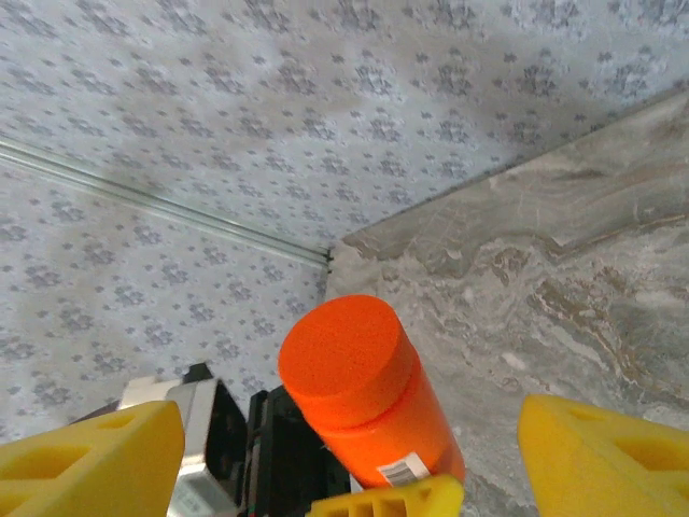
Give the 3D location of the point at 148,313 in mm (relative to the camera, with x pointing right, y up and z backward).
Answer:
(-353, -98, -746)

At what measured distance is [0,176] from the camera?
0.670 metres

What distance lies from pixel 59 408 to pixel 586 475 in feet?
2.548

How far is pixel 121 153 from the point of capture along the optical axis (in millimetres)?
668

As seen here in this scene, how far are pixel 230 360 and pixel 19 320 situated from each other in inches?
13.51

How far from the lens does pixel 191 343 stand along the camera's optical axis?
777 millimetres

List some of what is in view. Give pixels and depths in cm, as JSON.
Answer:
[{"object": "bottle", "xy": [354, 399], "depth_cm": 14.2}]

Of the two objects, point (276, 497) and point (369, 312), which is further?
point (276, 497)

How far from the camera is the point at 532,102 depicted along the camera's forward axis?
1.527 ft

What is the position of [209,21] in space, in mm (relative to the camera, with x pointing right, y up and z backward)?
(-136, 237, -415)

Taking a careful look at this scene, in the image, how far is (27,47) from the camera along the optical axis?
477 mm

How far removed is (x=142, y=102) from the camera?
0.545 meters

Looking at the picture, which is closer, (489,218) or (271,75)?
(271,75)

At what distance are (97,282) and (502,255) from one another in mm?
650

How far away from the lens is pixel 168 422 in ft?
0.287

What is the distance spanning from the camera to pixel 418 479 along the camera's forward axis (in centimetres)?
17.5

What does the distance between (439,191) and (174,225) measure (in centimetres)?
50.0
